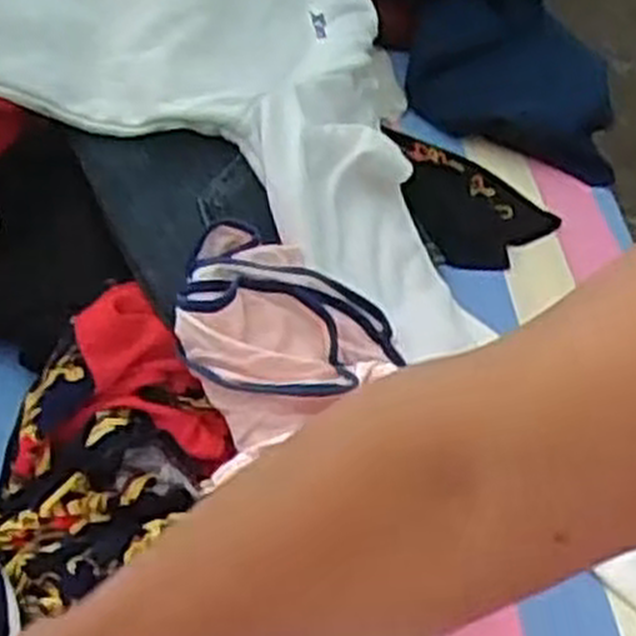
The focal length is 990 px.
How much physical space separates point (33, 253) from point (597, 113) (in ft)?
1.829

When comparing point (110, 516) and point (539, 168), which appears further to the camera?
point (539, 168)

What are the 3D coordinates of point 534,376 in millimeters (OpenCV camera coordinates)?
(57, 16, 274)

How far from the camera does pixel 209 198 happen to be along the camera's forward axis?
0.677m

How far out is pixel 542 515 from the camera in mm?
280

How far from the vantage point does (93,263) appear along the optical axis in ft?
2.160

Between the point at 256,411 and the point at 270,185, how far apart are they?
6.96 inches

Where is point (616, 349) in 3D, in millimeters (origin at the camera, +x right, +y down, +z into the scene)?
(74, 8, 258)

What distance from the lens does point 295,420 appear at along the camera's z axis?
0.582 metres

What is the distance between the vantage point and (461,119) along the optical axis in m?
0.901

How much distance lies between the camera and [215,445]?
23.70 inches

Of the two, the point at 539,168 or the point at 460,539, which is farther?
the point at 539,168

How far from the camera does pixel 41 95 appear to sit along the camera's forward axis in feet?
2.192

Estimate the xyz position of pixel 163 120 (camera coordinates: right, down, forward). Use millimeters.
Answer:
(-108, -137, 684)

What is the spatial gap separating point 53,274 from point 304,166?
187mm

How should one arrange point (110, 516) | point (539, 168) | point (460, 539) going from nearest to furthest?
point (460, 539)
point (110, 516)
point (539, 168)

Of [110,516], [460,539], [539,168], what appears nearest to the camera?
[460,539]

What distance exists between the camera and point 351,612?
312mm

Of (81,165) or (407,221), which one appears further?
(407,221)

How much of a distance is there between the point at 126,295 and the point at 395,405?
0.358 metres

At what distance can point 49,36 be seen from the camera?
677mm

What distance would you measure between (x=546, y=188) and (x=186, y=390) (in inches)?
16.94

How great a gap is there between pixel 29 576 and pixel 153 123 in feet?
1.060
